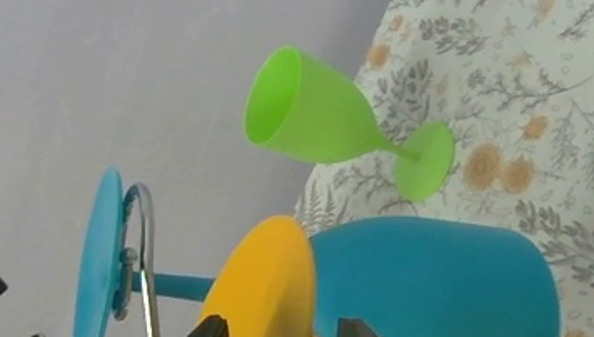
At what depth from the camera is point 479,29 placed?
0.658m

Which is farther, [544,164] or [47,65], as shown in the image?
[47,65]

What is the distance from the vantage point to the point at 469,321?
268 millimetres

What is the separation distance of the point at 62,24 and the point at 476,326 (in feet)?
1.867

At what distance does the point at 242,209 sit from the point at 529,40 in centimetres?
38.7

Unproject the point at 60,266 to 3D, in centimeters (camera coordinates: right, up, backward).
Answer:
(-26.0, -10.8, -78.4)

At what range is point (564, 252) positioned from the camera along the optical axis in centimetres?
50.3

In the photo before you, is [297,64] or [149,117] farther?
[149,117]

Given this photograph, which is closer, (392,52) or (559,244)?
(559,244)

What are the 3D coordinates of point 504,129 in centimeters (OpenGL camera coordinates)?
(16.8, 3.1, -59.1)

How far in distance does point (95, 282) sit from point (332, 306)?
3.31 inches

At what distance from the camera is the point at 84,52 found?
0.729m

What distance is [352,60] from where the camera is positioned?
84.8 cm

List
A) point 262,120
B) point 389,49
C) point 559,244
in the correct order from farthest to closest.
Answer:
point 389,49
point 262,120
point 559,244

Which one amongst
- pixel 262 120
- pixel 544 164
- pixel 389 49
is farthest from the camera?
pixel 389 49

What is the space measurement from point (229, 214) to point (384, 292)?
59.0cm

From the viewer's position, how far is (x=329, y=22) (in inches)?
32.38

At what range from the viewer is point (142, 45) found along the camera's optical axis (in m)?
0.748

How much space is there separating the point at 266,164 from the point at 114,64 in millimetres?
207

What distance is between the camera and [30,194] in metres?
0.748

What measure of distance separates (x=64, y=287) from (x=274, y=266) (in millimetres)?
700

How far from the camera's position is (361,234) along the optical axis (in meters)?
0.291

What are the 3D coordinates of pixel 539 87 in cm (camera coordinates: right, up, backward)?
(19.0, 6.2, -57.4)
